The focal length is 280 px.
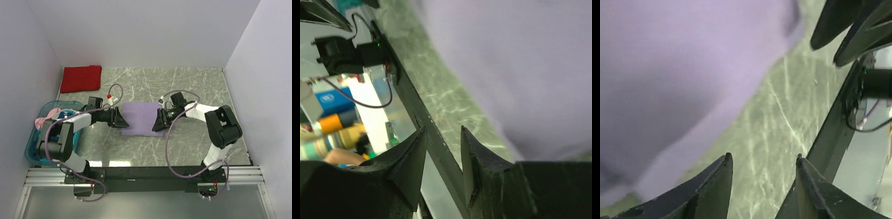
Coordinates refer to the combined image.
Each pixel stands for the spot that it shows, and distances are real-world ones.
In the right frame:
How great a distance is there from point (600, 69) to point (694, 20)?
7.4cm

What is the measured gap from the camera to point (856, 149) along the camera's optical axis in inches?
23.68

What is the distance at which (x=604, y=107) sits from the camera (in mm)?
159

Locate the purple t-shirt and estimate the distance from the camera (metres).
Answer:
(653, 47), 0.180 metres

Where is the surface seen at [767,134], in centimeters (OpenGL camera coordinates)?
(2.4, -2.8, -30.5)

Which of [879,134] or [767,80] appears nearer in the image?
[767,80]

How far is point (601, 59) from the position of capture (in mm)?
157

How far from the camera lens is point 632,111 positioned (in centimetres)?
17.2

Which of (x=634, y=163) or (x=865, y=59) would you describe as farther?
(x=865, y=59)

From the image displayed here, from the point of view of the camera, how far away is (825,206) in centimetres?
7.9

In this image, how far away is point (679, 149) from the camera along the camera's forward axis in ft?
0.655

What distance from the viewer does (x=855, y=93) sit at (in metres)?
0.523

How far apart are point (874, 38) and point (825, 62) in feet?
0.605

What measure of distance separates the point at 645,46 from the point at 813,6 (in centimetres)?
25.8

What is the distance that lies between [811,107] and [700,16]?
0.231 meters

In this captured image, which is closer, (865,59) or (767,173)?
(767,173)

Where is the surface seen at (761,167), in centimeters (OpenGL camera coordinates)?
(1.6, -6.2, -29.9)

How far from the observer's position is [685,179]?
0.214 m
